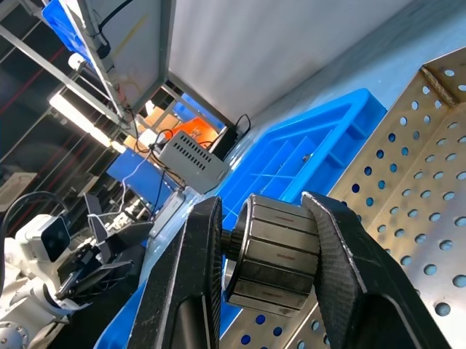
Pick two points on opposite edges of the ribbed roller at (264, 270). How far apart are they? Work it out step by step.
Actual span ≈ 3.4 cm
Edges: (257, 309), (279, 202)
Apparent span = √((279 − 257)² + (309 − 202)²) = 109 px
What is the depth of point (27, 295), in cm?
38.8
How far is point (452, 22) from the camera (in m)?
0.296
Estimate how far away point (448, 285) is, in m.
0.132
